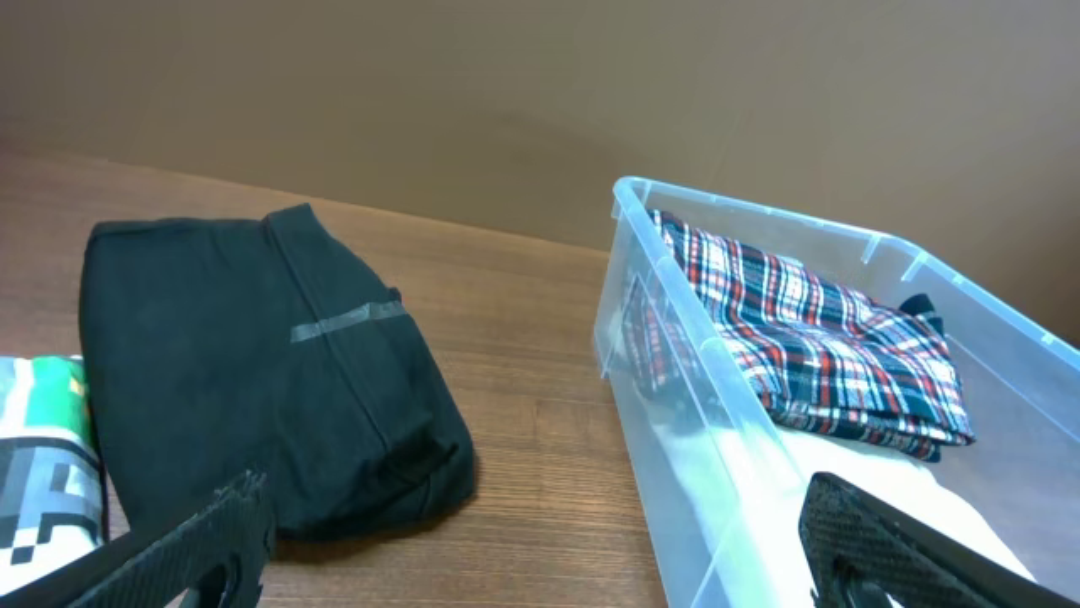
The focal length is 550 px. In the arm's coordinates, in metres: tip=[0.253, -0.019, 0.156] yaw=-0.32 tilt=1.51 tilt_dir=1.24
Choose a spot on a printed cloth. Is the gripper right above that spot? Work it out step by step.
Printed cloth: at (51, 478)
Where the gripper would land: below the image
Offset right in the image ≈ -0.175 m
Offset up in the image ≈ 0.094 m
Image right, in the arm's axes = (cos(yaw), sin(yaw)) = (cos(-0.32), sin(-0.32)) = (0.949, -0.315)
Image up, in the arm's axes = (-sin(yaw), cos(yaw)) = (0.315, 0.949)
Move = offset right × image right + offset up × image up = -0.175 × (0.949, -0.315) + 0.094 × (0.315, 0.949) = (-0.136, 0.144) m
Target = tip + move = (0.253, -0.019) + (-0.136, 0.144) = (0.117, 0.125) m
Distance to move = √((-0.136)² + 0.144²) = 0.198 m
Lined up (within 0.02 m)? 0.198 ≥ 0.02, so no
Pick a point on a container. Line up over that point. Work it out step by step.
Container: at (702, 558)
Where the gripper would land: below the image
Offset right in the image ≈ 0.101 m
Offset up in the image ≈ 0.085 m
Image right, in the arm's axes = (cos(yaw), sin(yaw)) = (cos(-0.32), sin(-0.32)) = (0.949, -0.315)
Image up, in the arm's axes = (-sin(yaw), cos(yaw)) = (0.315, 0.949)
Move = offset right × image right + offset up × image up = 0.101 × (0.949, -0.315) + 0.085 × (0.315, 0.949) = (0.123, 0.049) m
Target = tip + move = (0.253, -0.019) + (0.123, 0.049) = (0.376, 0.030) m
Distance to move = √(0.123² + 0.049²) = 0.132 m
Already lined up (within 0.02 m)? 0.132 ≥ 0.02, so no
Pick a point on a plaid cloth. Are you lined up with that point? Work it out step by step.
Plaid cloth: at (841, 360)
Where the gripper would land: below the image
Offset right in the image ≈ 0.214 m
Offset up in the image ≈ 0.216 m
Image right, in the arm's axes = (cos(yaw), sin(yaw)) = (cos(-0.32), sin(-0.32)) = (0.949, -0.315)
Image up, in the arm's axes = (-sin(yaw), cos(yaw)) = (0.315, 0.949)
Move = offset right × image right + offset up × image up = 0.214 × (0.949, -0.315) + 0.216 × (0.315, 0.949) = (0.271, 0.138) m
Target = tip + move = (0.253, -0.019) + (0.271, 0.138) = (0.524, 0.119) m
Distance to move = √(0.271² + 0.138²) = 0.304 m
Lined up (within 0.02 m)? 0.304 ≥ 0.02, so no
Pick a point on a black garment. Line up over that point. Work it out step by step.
Black garment: at (257, 374)
Where the gripper would land: below the image
Offset right in the image ≈ -0.122 m
Offset up in the image ≈ 0.164 m
Image right, in the arm's axes = (cos(yaw), sin(yaw)) = (cos(-0.32), sin(-0.32)) = (0.949, -0.315)
Image up, in the arm's axes = (-sin(yaw), cos(yaw)) = (0.315, 0.949)
Move = offset right × image right + offset up × image up = -0.122 × (0.949, -0.315) + 0.164 × (0.315, 0.949) = (-0.064, 0.194) m
Target = tip + move = (0.253, -0.019) + (-0.064, 0.194) = (0.189, 0.175) m
Distance to move = √((-0.064)² + 0.194²) = 0.204 m
Already lined up (within 0.02 m)? 0.204 ≥ 0.02, so no
